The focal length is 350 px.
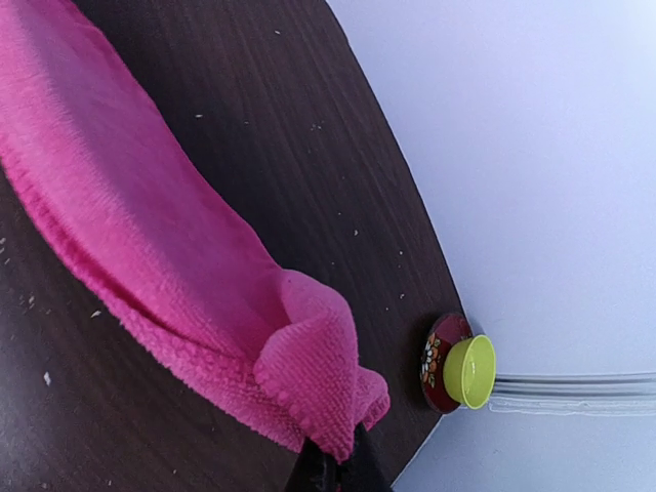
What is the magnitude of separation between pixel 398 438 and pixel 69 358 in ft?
1.315

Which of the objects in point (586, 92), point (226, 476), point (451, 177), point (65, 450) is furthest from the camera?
point (451, 177)

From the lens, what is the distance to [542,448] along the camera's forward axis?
40.0cm

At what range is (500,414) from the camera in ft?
1.639

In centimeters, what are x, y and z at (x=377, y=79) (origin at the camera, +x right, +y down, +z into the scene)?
(6.7, -24.7, 48.1)

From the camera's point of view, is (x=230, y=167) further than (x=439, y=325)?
No

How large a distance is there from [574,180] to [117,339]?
1.687ft

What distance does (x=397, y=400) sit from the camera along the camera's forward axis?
426 mm

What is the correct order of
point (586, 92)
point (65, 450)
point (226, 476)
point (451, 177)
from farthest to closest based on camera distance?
point (451, 177)
point (586, 92)
point (226, 476)
point (65, 450)

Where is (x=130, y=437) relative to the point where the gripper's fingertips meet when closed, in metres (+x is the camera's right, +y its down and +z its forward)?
(-0.168, 0.104, 0.130)

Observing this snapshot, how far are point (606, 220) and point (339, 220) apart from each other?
0.344 metres

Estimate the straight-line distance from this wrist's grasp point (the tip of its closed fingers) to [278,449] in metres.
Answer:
0.269

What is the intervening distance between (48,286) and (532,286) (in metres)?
0.575

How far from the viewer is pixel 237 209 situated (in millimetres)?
320

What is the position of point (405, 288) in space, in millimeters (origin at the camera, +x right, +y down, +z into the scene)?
(98, 61, 464)

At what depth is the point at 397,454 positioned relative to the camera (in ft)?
1.351

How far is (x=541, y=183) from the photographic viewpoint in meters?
0.391

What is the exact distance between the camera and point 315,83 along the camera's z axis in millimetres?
415

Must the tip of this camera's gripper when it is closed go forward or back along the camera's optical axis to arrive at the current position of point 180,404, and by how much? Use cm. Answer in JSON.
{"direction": "forward", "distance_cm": 16.5}

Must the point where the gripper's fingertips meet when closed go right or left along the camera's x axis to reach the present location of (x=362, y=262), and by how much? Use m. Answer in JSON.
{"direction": "right", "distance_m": 0.034}

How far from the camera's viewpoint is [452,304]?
53.7 cm

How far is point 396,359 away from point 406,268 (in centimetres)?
12.5

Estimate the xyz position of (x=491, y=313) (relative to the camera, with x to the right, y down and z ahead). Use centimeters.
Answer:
(26.2, 11.5, 52.8)

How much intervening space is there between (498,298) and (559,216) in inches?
6.77

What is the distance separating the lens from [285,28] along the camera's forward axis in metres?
0.396

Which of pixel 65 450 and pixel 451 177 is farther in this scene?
pixel 451 177
